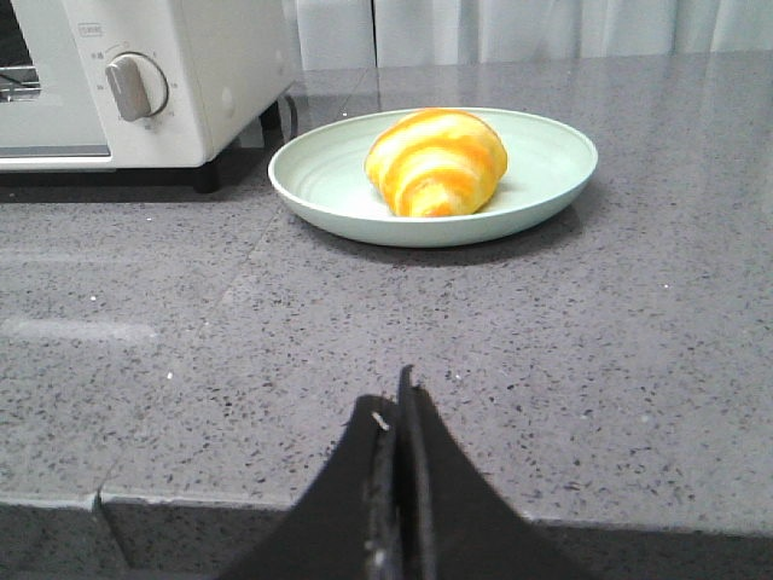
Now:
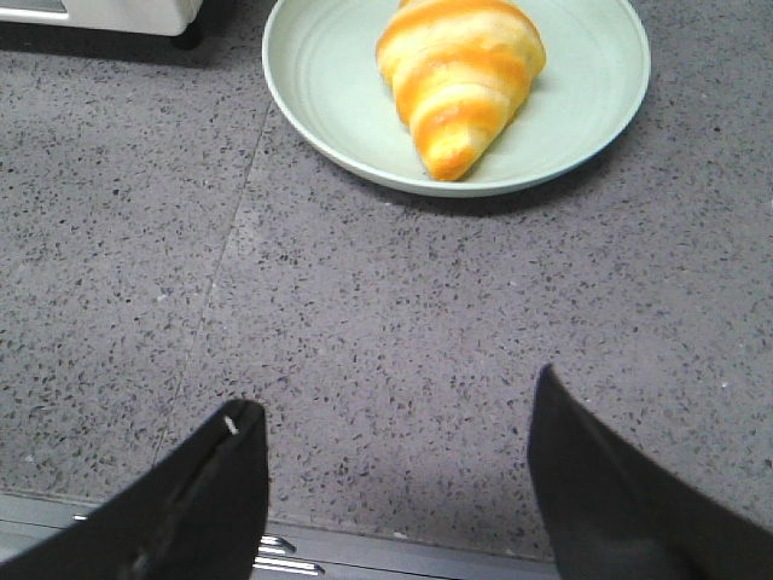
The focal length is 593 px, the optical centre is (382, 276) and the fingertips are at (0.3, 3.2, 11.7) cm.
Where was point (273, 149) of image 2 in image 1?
[274, 239]
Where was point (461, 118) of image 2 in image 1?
[437, 182]
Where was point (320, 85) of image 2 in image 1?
[318, 199]
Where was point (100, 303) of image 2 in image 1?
[92, 343]
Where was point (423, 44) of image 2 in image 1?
[401, 140]
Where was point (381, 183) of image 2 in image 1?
[369, 239]
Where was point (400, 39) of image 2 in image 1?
[383, 144]
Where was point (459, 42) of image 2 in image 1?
[431, 135]
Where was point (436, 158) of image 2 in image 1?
[418, 213]
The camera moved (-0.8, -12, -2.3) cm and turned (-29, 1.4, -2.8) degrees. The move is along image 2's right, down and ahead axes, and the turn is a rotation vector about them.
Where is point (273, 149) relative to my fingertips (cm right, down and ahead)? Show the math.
Same point in image 1: (274, 239)
Lens distortion: small
Corrected for the turn = (274, 239) rotated by (29, -1.4, 2.8) degrees = (248, -111)
Parallax in y = -111 - 149 = -260 px
Pixels from centre = -111 - 276 = -387 px
Depth = (focal length · move down - pixels from centre · move ahead) / parallax = (593 · (-12) - (-387) · (-2.3)) / (-260) = (-7116 - 890.1) / (-260) = -8006.1 / (-260) = 30.8 cm
Right of the camera = (x - centre x) · depth / focal length = (273 - 382) · 30.8 / 593 = -5.7 cm
Down from the camera = (y - centre y) · depth / focal length = (149 - 276) · 30.8 / 593 = -6.6 cm
From the fingertips = (right, down, depth) - fingertips = (-5.7, -6.6, 30.8) - (0.3, 3.2, 11.7) = (-6.0, -9.8, 19.1) cm
Would closing now pinch that exact spot? no
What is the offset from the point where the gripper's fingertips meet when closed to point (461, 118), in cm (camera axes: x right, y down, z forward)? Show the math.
Same point in image 1: (437, 182)
Lens distortion: small
Corrected for the turn = (437, 182) rotated by (29, -1.4, 2.8) degrees = (448, -183)
Parallax in y = -183 - 118 = -301 px
Pixels from centre = -183 - 276 = -459 px
Depth = (focal length · move down - pixels from centre · move ahead) / parallax = (593 · (-12) - (-459) · (-2.3)) / (-301) = (-7116 - 1055.7) / (-301) = -8171.7 / (-301) = 27.1 cm
Right of the camera = (x - centre x) · depth / focal length = (461 - 382) · 27.1 / 593 = 3.6 cm
Down from the camera = (y - centre y) · depth / focal length = (118 - 276) · 27.1 / 593 = -7.2 cm
From the fingertips = (right, down, depth) - fingertips = (3.6, -7.2, 27.1) - (0.3, 3.2, 11.7) = (3.3, -10.4, 15.4) cm
Would closing now pinch that exact spot? no
